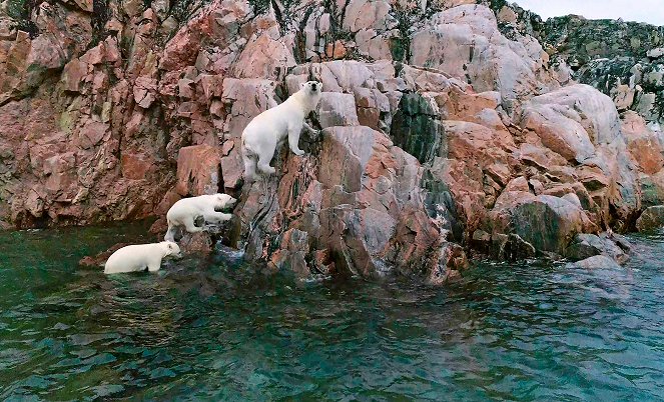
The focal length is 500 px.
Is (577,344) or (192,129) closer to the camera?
(577,344)

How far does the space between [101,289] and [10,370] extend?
3.49 m

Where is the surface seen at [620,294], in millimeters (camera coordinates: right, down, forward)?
(5454, 1771, 9422)

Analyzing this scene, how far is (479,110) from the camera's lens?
1542cm

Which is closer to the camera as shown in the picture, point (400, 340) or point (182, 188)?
point (400, 340)

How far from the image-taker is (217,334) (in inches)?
304

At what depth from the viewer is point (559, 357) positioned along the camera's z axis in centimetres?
686

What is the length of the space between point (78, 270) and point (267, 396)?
7499 mm

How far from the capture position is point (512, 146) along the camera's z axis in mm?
14812

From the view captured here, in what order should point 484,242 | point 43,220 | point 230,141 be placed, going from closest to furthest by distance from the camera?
point 484,242 < point 230,141 < point 43,220

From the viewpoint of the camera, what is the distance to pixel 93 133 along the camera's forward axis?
18.4m

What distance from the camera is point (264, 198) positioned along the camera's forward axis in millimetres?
12977

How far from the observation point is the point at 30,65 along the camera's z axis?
1788 cm

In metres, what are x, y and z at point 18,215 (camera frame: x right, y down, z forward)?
(-10.99, 0.51, 17.47)

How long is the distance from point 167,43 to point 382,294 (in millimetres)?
14199

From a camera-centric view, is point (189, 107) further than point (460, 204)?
Yes

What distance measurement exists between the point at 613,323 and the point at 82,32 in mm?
19721

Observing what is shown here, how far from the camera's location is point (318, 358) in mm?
6883

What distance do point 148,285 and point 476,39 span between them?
46.9 ft

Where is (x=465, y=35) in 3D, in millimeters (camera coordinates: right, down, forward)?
(4895, -6091, 18312)

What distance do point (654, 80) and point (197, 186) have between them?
75.2 feet

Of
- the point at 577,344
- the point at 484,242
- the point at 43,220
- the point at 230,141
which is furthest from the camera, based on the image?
the point at 43,220

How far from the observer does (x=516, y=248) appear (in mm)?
12000
